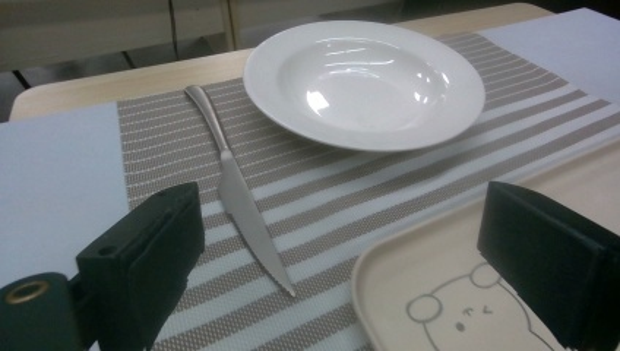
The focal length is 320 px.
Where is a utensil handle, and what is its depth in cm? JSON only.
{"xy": [195, 91], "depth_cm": 30.4}
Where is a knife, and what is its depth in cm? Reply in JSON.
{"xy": [236, 195], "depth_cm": 22.4}
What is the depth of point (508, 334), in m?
0.168
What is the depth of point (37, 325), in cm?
4.8
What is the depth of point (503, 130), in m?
0.285
